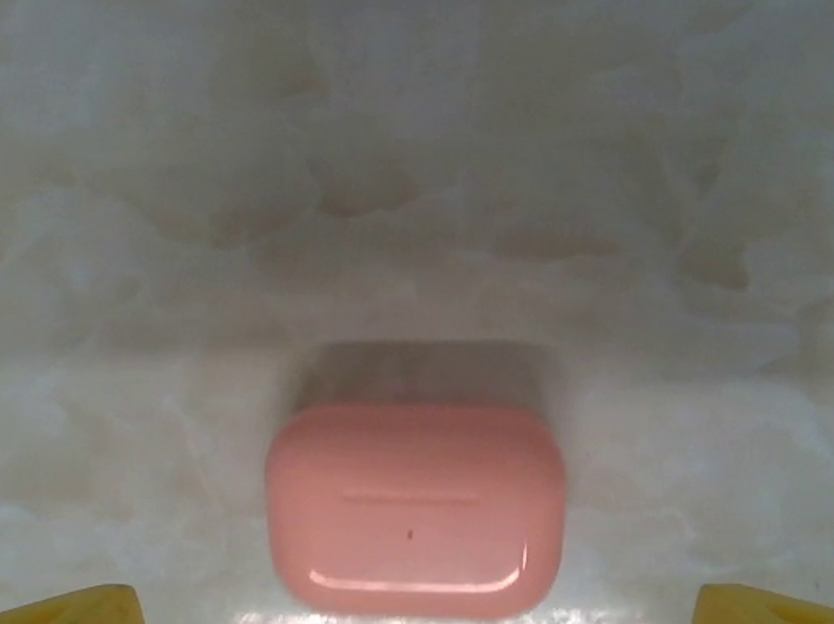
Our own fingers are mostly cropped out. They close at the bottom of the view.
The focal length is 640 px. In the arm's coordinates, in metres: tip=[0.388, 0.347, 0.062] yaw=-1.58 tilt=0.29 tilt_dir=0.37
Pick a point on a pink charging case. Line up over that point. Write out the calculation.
Pink charging case: pixel (411, 510)
Where the gripper would land: (433, 534)
Error right in the image: about -0.004 m
Error up in the image: about 0.004 m
Image right, in the arm's axes = (cos(yaw), sin(yaw)) = (cos(-1.58), sin(-1.58)) = (-0.009, -1.000)
Image up, in the arm's axes = (-sin(yaw), cos(yaw)) = (1.000, -0.009)
Move = error right * image right + error up * image up = -0.004 * (-0.009, -1.000) + 0.004 * (1.000, -0.009) = (0.004, 0.004) m
Target = tip + move = (0.388, 0.347) + (0.004, 0.004) = (0.392, 0.351) m
Distance to move = sqrt(0.004^2 + 0.004^2) = 0.006 m
Lined up to begin with (within 0.02 m)? 0.006 < 0.02, so yes
